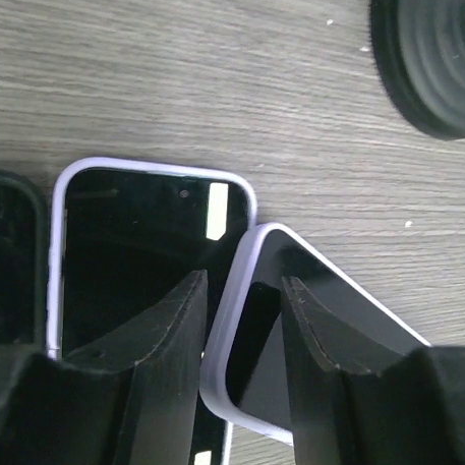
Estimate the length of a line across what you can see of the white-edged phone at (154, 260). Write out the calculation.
True span ≈ 6.5 cm
Opposite edges: (50, 256), (230, 264)
Span in pixels = √((230 − 50)² + (264 − 256)²) = 180 px
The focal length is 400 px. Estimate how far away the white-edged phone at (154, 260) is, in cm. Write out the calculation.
Depth = focal length × true span ÷ span in pixels = 400 × 6.5 ÷ 180 = 14.4 cm
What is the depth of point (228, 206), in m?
0.156
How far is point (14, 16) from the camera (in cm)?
12.7
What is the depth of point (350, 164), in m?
0.190
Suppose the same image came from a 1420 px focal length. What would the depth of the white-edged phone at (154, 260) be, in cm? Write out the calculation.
Depth = focal length × true span ÷ span in pixels = 1420 × 6.5 ÷ 180 = 51.3 cm
